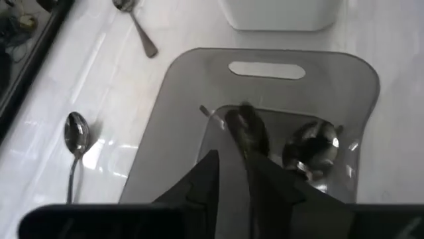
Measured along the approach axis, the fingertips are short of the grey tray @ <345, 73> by 0.043 meters.
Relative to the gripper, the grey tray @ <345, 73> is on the right.
